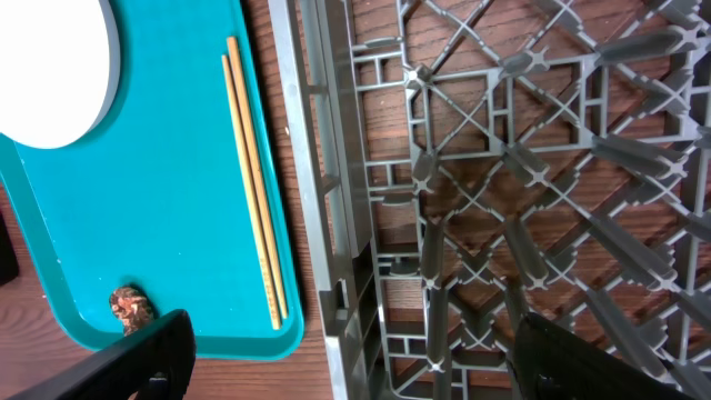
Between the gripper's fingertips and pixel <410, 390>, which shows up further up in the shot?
The gripper's fingertips.
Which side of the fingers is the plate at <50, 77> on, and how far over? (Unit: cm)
Left: 27.2 cm.
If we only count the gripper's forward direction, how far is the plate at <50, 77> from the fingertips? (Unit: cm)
Roughly 26.3 cm.
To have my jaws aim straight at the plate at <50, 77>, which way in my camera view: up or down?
Up.
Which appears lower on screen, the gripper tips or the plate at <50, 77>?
The gripper tips.
